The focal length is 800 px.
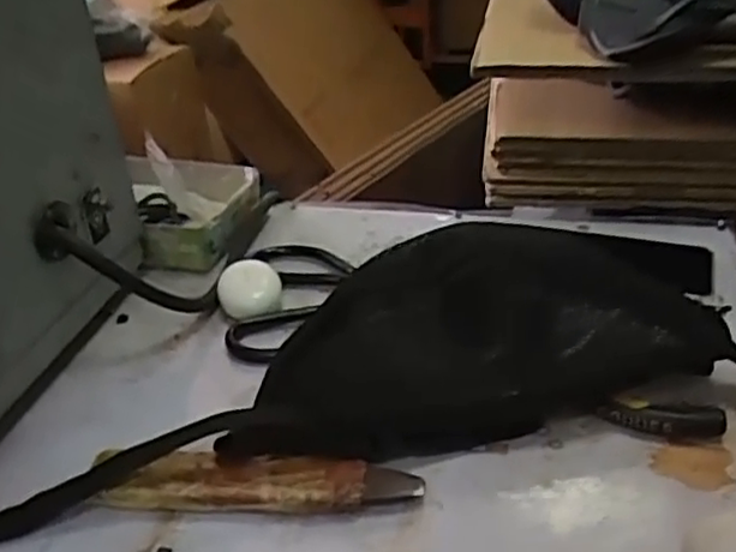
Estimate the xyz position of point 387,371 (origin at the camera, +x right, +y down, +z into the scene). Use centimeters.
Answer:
(1.1, 5.5, 46.3)

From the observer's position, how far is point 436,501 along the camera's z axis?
43.1 cm

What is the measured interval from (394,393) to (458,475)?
5.8 cm

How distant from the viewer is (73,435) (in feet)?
1.654

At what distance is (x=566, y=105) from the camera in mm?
665

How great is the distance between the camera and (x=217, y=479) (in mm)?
436

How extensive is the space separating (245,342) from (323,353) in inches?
4.11

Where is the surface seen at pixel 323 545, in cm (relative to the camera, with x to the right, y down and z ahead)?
(-2.3, 14.0, 41.8)

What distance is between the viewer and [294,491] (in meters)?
0.428

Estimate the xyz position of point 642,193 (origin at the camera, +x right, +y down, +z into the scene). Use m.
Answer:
(0.226, -0.068, 0.658)

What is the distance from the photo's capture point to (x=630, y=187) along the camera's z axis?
65.8 cm

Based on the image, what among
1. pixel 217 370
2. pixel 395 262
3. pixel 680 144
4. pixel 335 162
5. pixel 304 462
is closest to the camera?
pixel 304 462

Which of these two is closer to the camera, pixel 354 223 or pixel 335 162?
pixel 354 223

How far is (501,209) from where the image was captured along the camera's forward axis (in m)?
0.697

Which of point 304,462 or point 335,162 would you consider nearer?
point 304,462

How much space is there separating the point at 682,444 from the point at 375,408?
0.175 metres

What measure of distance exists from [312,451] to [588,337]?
0.176m

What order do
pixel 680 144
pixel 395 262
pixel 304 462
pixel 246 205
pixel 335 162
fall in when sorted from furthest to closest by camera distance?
pixel 335 162
pixel 246 205
pixel 680 144
pixel 395 262
pixel 304 462

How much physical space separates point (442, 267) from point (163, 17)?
189.4 centimetres

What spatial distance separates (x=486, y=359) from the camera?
465 mm

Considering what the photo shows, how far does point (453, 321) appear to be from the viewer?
0.467 m

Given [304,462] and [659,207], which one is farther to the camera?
[659,207]

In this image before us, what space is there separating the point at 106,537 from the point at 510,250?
0.955 ft
